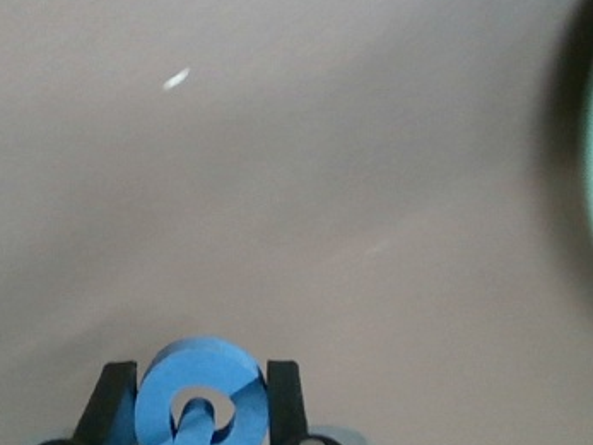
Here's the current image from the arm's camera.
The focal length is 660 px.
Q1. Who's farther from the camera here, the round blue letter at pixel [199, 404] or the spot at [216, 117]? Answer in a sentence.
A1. Comparing the round blue letter at pixel [199, 404] with the spot at [216, 117], the object at greater depth is the spot at [216, 117].

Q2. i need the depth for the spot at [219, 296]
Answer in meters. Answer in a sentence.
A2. From the viewpoint of this photo, the spot at [219, 296] is 0.250m away.

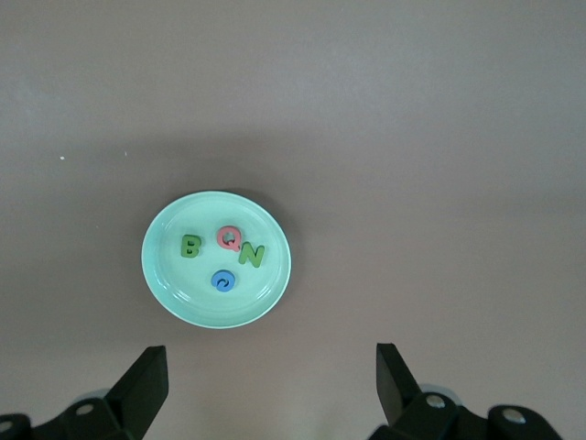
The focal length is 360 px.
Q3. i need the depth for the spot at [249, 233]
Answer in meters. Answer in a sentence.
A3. From the viewpoint of this photo, the spot at [249, 233] is 0.484m away.

